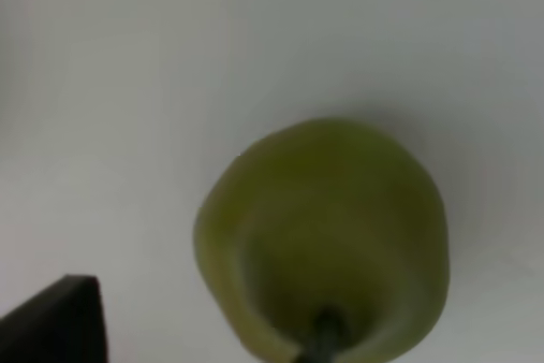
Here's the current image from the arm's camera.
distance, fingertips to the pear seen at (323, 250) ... 23 mm
